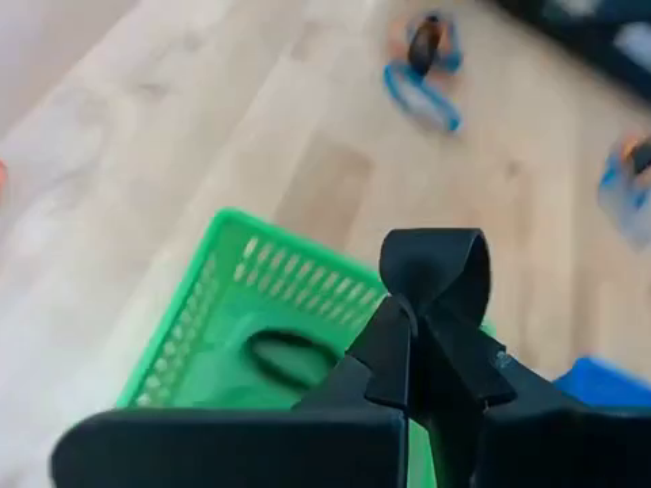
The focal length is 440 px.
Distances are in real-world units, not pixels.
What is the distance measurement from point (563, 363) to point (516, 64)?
0.989 feet

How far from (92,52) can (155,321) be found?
173 millimetres

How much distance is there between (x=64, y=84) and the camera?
0.265 meters

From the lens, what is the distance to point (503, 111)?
1.282ft

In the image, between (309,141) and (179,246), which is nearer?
(179,246)

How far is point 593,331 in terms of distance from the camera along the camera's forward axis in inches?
12.47

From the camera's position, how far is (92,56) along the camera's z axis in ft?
0.915

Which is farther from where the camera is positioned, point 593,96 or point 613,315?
point 593,96

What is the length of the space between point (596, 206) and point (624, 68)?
224mm

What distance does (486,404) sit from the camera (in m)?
0.057

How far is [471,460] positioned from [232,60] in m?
0.308

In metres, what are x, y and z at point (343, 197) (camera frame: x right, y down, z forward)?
(0.013, -0.031, 0.295)

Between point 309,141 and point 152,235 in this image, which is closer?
point 152,235

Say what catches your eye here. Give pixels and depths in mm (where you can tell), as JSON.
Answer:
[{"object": "black rubber band", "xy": [434, 265]}, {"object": "green basket", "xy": [224, 326], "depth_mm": 234}]

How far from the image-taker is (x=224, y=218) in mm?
197

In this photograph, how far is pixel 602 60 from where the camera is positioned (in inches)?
18.87

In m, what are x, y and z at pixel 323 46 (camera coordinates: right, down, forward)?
(-0.001, -0.155, 0.347)

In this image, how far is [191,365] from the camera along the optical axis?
0.726ft
